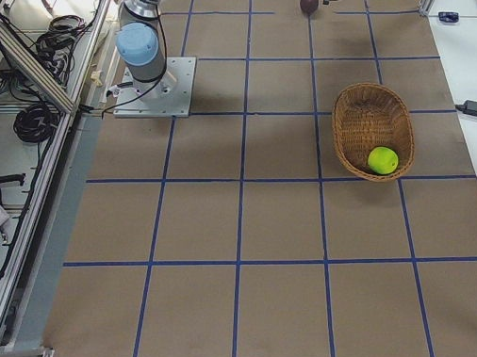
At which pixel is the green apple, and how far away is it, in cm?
(383, 160), 98.9 cm
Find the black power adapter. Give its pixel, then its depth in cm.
(473, 108), 125.3 cm
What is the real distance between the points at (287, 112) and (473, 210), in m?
0.64
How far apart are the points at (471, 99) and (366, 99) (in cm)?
43.5
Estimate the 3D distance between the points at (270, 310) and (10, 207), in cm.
151.4
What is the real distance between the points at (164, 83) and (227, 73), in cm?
22.7
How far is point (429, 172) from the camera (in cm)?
106.7
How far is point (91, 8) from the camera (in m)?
2.38
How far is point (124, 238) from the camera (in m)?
0.98
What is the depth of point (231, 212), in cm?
101.2
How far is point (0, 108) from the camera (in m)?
1.97
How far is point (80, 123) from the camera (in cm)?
207.8
